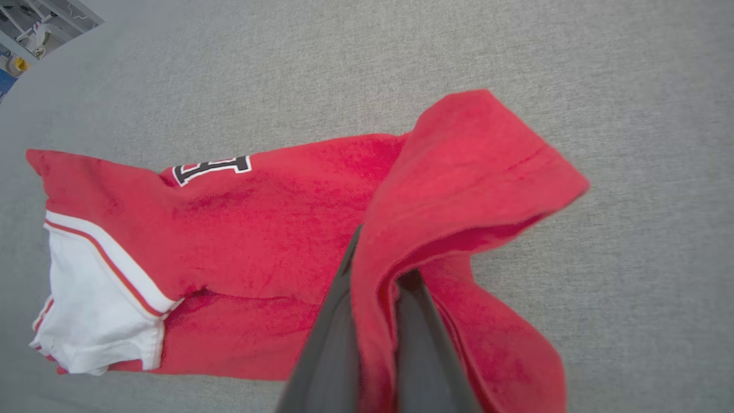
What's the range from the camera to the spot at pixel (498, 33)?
Approx. 172 mm

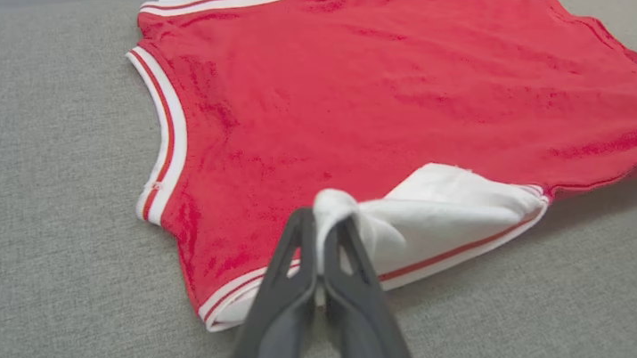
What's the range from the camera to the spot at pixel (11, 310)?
Approx. 178 mm

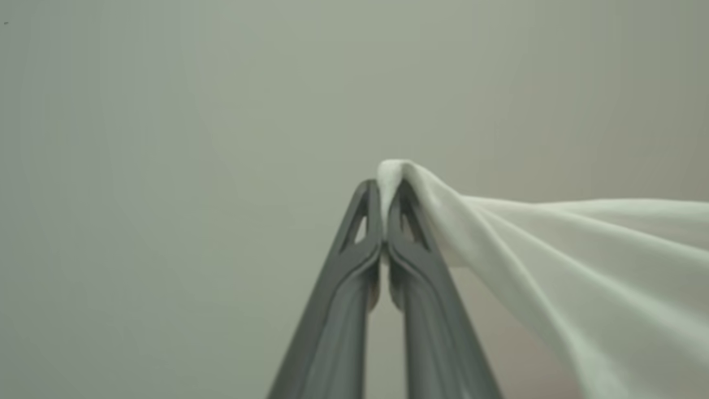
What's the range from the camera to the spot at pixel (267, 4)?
Approx. 299 mm

